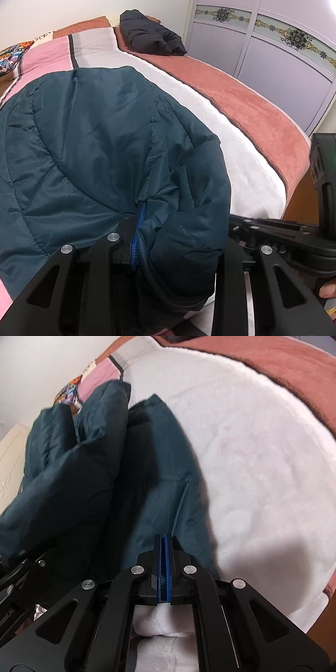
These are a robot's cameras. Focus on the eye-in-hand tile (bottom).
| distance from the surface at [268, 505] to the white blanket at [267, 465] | 4.0cm |
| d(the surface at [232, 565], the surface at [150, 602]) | 7.6cm |
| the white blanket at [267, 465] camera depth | 12.4cm |
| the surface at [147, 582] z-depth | 7.4cm |
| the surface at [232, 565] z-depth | 11.3cm |
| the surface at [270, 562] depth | 9.9cm |
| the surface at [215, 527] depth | 13.2cm |
